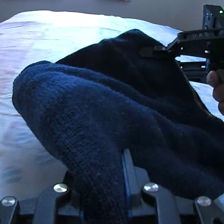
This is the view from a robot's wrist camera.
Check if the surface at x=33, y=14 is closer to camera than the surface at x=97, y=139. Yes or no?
no
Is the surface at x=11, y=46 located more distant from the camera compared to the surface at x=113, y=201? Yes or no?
yes
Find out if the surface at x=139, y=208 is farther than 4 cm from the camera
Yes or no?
yes
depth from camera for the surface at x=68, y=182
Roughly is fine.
It's about 8 cm away.
